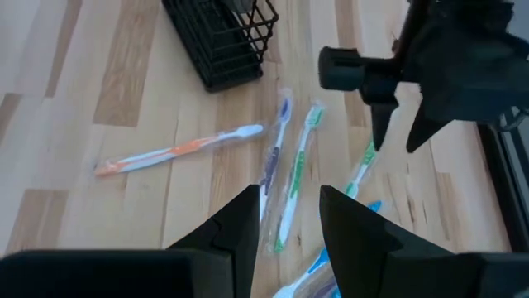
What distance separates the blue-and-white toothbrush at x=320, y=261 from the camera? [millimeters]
286 mm.
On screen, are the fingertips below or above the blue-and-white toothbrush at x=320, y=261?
Above.
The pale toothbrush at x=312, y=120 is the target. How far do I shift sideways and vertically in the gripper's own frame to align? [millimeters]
Right by 51 mm / down by 31 mm.
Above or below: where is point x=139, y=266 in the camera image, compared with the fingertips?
Below.
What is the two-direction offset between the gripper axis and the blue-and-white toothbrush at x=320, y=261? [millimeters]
Right by 49 mm / down by 158 mm.
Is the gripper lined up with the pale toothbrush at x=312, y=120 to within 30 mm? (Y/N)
N.
